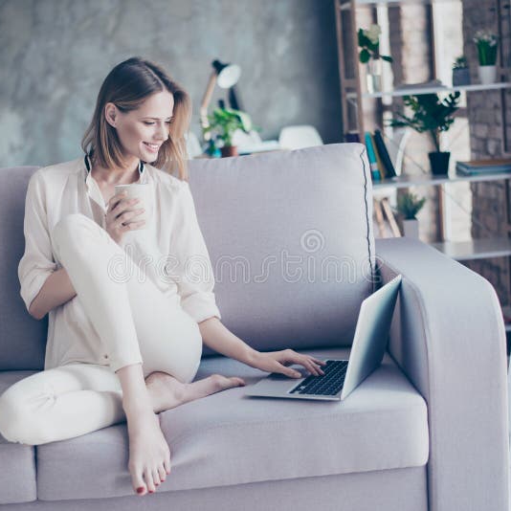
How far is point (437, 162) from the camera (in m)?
3.758
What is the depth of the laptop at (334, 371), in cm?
190.5
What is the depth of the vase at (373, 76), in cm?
387.9
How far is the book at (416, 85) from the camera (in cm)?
369.5
